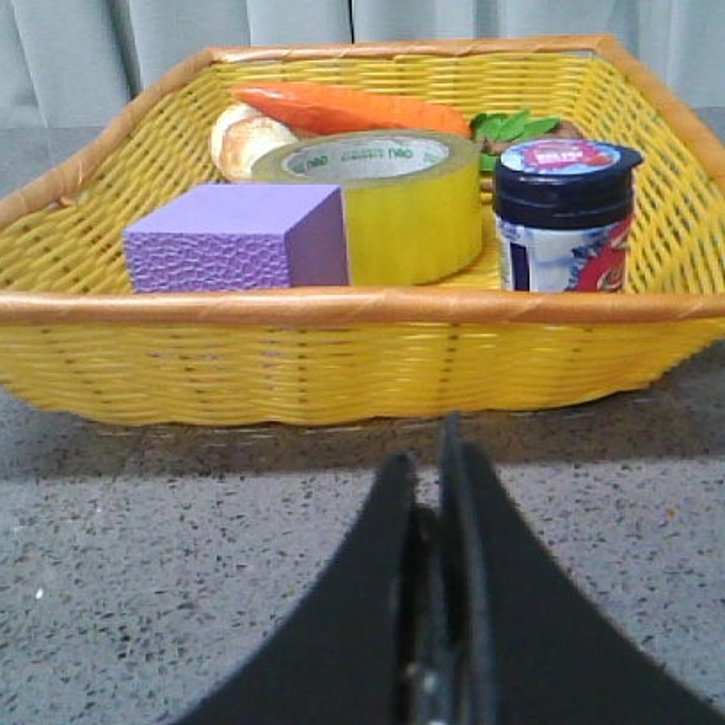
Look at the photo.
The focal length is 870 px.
Determine if the end effector, advanced 22 centimetres along its pointing direction, would still be short of the carrot. (yes/no) Answer: Yes.
Tell me the distance from the viewpoint to the yellow tape roll. Answer: 38.0 centimetres.
How far must the jaws travel forward to reach the level of the purple block? Answer: 17.8 centimetres.
side-to-side offset of the carrot from fingertips Answer: Left by 6.6 centimetres.
how far forward must the claw go to be level with the yellow basket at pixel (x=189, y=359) Answer: 14.1 centimetres.
How far must I translate sideways so my jaws align with the purple block? Answer: Left by 6.9 centimetres.
Looking at the image, how far left or right of the fingertips is the yellow basket? Answer: Left by 7.4 centimetres.
